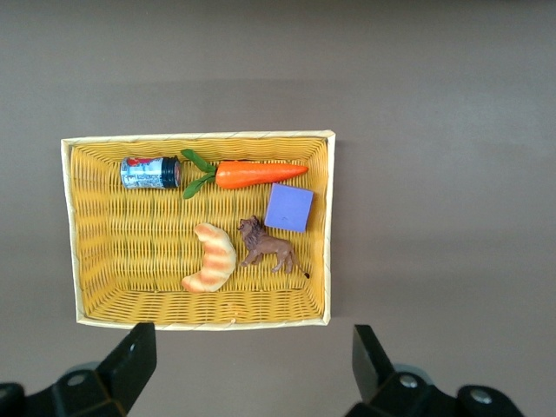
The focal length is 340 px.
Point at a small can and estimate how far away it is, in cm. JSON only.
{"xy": [140, 173], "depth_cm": 49.1}
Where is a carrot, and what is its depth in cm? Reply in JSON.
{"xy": [232, 174], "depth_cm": 50.9}
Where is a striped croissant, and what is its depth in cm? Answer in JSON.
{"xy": [219, 260], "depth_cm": 52.3}
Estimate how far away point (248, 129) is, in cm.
53.6
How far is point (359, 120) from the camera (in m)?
0.54
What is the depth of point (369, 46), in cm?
52.3
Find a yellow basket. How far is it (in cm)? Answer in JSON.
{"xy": [135, 245], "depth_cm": 55.3}
